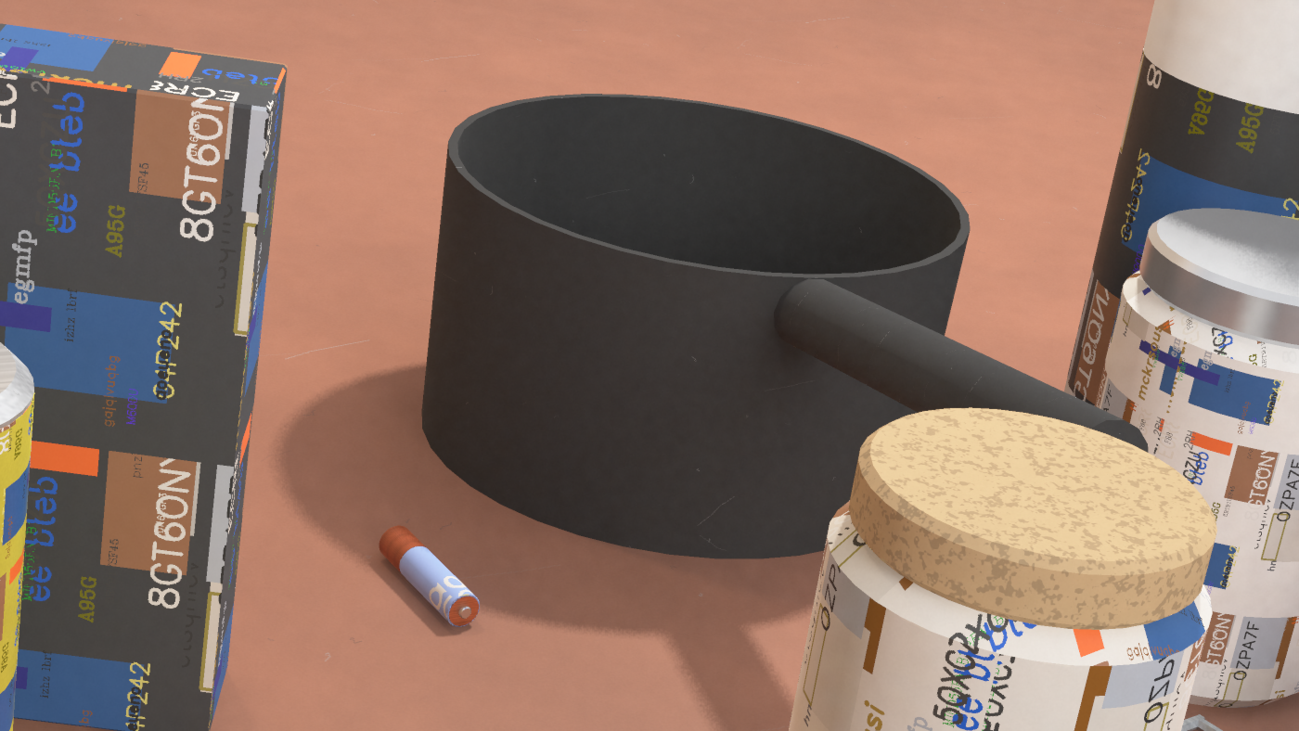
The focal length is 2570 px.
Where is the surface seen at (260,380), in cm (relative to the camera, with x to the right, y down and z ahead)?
(-13.1, 0.5, 86.3)

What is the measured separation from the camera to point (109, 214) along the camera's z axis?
59.7 centimetres

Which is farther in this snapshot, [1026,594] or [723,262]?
[723,262]

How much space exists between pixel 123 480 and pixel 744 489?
22.4 cm

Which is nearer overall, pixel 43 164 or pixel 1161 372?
pixel 43 164

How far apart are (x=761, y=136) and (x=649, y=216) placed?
0.162ft

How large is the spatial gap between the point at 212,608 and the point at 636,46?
72.2 cm

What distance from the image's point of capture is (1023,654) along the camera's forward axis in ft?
1.613

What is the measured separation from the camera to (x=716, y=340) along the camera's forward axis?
2.495 feet

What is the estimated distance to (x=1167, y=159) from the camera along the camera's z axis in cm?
80.3

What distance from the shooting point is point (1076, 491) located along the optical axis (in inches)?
20.40

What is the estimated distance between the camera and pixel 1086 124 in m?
1.309

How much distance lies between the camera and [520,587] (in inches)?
29.72

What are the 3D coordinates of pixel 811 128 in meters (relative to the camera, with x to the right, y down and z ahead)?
(0.057, -0.083, 0.899)

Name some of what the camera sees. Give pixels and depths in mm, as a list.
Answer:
- pot (687, 352): 762 mm
- jar (1007, 583): 490 mm

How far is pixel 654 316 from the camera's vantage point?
2.489 feet

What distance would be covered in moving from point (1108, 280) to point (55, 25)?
0.576 meters

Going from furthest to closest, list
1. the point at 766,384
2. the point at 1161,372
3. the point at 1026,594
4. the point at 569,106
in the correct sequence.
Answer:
the point at 569,106 > the point at 766,384 > the point at 1161,372 > the point at 1026,594
